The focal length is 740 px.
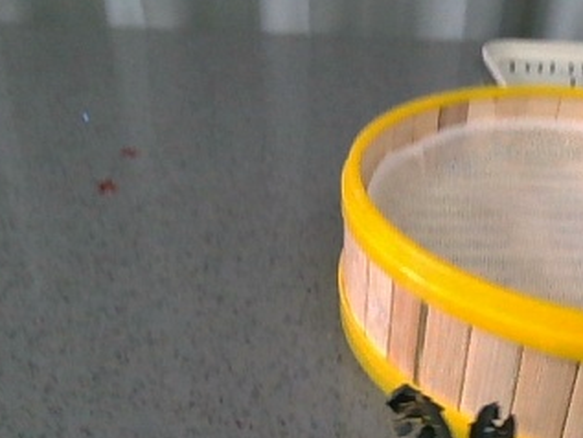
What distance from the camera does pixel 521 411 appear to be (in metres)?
0.223

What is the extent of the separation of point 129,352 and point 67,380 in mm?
26

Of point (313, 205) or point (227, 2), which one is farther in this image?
point (227, 2)

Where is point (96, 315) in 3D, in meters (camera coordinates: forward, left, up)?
(0.321, 0.082, -0.042)

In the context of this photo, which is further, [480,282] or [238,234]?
[238,234]

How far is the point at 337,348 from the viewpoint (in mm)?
295

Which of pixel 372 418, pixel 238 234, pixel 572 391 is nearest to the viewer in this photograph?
pixel 572 391

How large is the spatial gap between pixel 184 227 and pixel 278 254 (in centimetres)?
5.7

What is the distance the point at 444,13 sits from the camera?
0.713 m

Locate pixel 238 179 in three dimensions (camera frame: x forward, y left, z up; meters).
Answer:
(0.440, 0.030, 0.022)

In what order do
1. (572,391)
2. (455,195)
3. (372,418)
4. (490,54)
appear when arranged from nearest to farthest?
(572,391)
(372,418)
(455,195)
(490,54)

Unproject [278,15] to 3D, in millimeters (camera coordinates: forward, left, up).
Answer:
(741, 10, 196)

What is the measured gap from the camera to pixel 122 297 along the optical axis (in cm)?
33.4

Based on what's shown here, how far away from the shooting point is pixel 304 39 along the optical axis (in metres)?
0.726

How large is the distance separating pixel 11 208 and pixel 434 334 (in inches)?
10.52

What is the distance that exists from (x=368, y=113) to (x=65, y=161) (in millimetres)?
210

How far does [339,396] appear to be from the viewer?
0.269m

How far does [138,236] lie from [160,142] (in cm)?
12.5

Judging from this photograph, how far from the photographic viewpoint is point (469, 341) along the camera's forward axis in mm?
224

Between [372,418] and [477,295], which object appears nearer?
[477,295]

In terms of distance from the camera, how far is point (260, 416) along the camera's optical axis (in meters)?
0.260

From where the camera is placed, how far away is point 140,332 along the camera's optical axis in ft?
1.013

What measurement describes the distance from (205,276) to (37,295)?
0.073 metres
